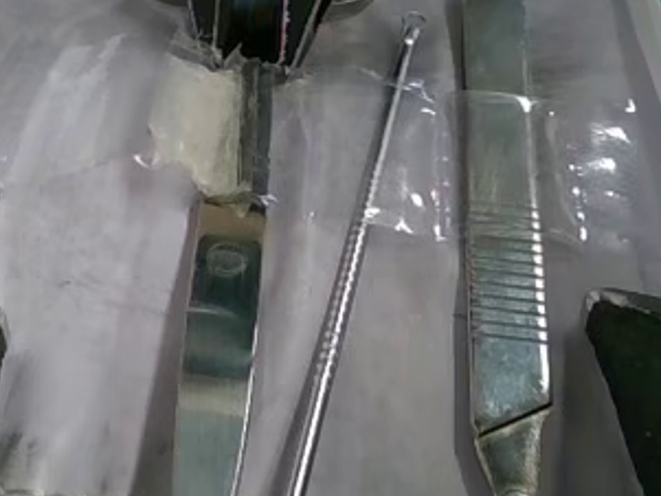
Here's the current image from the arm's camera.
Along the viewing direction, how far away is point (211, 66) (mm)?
Around 135 mm.

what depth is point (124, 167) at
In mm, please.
Close to 120 mm.

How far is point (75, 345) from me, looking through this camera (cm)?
Roughly 9.9 cm from the viewpoint.

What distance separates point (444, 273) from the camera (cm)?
About 11.2 cm.

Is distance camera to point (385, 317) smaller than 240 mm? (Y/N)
Y

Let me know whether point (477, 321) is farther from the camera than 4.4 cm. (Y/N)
Y

